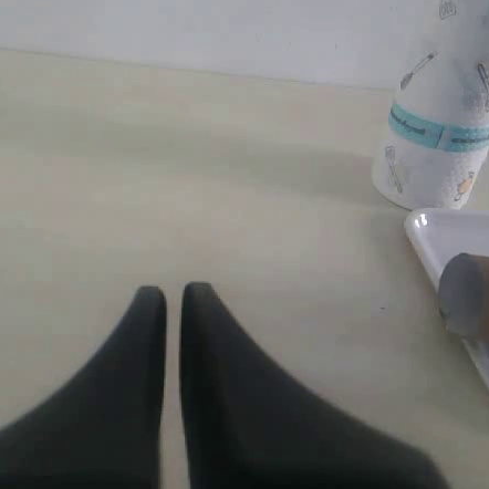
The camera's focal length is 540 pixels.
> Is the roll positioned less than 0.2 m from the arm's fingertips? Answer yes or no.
no
